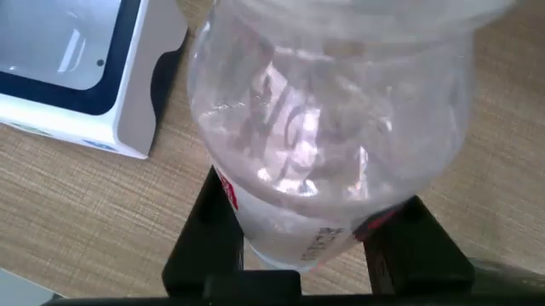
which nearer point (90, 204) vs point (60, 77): point (60, 77)
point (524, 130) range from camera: 20.0 cm
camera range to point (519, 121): 20.1 cm
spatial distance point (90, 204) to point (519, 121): 31.7 cm
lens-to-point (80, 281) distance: 19.0 cm
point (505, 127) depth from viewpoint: 20.1 cm
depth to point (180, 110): 20.4 cm
